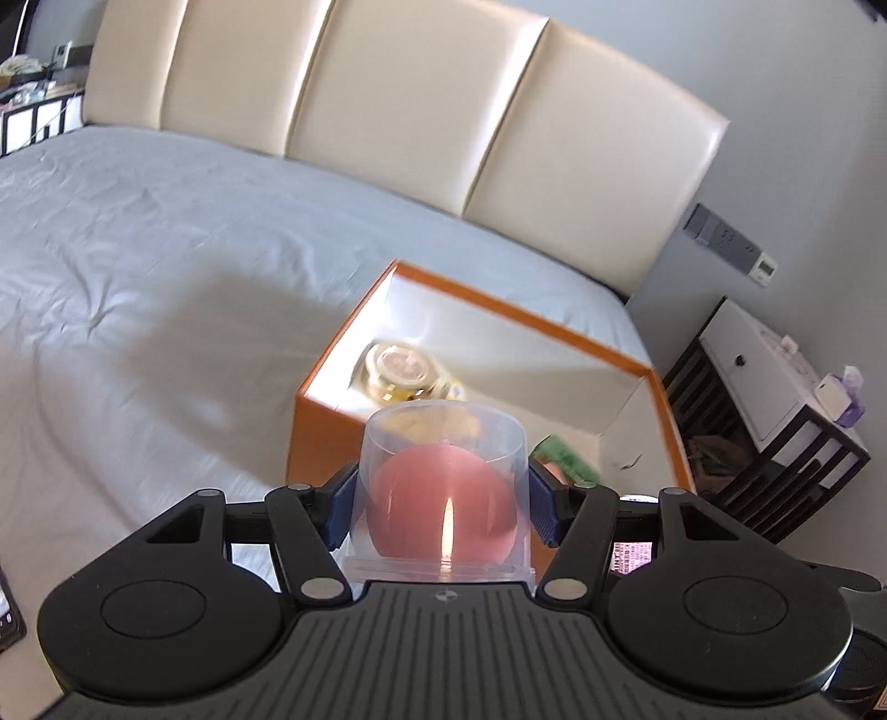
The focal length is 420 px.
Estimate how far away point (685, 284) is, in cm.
97.6
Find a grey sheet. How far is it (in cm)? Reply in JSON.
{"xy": [177, 281], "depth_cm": 42.7}
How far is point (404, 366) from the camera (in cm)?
41.3
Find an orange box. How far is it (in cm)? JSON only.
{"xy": [568, 386], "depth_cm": 43.8}
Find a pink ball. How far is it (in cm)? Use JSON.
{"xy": [438, 503], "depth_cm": 11.1}
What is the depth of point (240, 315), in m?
0.43
